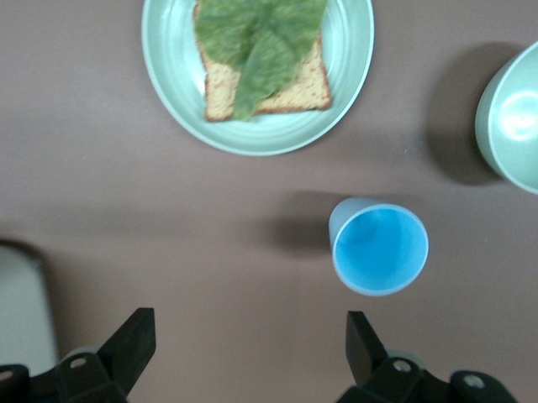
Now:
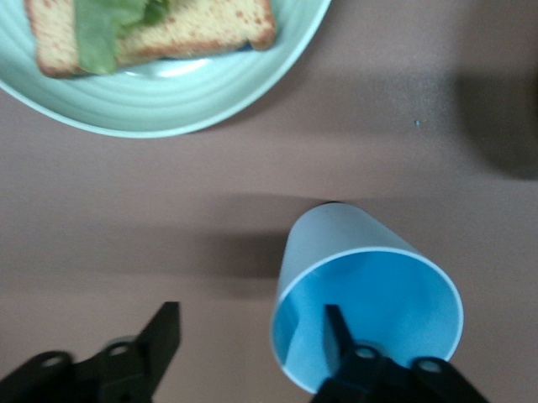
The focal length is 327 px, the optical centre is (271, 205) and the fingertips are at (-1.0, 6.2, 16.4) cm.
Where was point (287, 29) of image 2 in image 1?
[336, 100]
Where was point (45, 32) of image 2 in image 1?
[213, 99]
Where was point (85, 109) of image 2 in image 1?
[223, 138]
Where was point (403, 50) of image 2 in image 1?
[396, 112]
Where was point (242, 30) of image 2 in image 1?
[314, 102]
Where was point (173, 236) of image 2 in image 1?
[262, 215]
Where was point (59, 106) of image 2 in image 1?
[211, 136]
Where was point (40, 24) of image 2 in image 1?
[211, 96]
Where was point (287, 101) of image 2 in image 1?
[333, 138]
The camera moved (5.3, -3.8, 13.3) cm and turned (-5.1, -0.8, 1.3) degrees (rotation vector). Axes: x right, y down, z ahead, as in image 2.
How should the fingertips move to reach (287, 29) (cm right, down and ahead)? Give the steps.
Same point in image 1: (336, 100)
Lens distortion: small
Without the rotation = (336, 100) rotated by (5.1, 0.8, -1.3) degrees = (340, 65)
Shift in x = 340 - 287 = 53 px
Pixels from centre = 340 - 271 = 69 px
Depth = (focal length * move right - pixels from centre * move ahead) / shift = (327 * 5.3 - 69 * 13.3) / 53 = (1733.1 - 917.7) / 53 = 815.4 / 53 = 15.4 cm
Right of the camera = (x - centre x) * depth / focal length = (287 - 271) * 15.4 / 327 = 0.8 cm
Down from the camera = (y - centre y) * depth / focal length = (29 - 205) * 15.4 / 327 = -8.3 cm
Offset = (right, down, depth) - fingertips = (0.8, -8.3, 15.4) - (-1.0, 6.2, 16.4) = (1.8, -14.5, -1.0) cm
If I closed now, would that point be between the fingertips? no
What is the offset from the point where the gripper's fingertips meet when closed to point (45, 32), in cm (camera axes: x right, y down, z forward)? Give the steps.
Same point in image 1: (213, 99)
Lens distortion: small
Without the rotation = (213, 99) rotated by (5.1, 0.8, -1.3) degrees = (213, 67)
Shift in x = 213 - 45 = 168 px
Pixels from centre = 213 - 271 = -58 px
Depth = (focal length * move right - pixels from centre * move ahead) / shift = (327 * 5.3 - (-58) * 13.3) / 168 = (1733.1 - (-771.4)) / 168 = 2504.5 / 168 = 14.9 cm
Right of the camera: about -10.4 cm
Down from the camera: about -8.0 cm
Offset = (right, down, depth) - fingertips = (-10.4, -8.0, 14.9) - (-1.0, 6.2, 16.4) = (-9.4, -14.2, -1.5) cm
If I closed now, would that point be between the fingertips? no
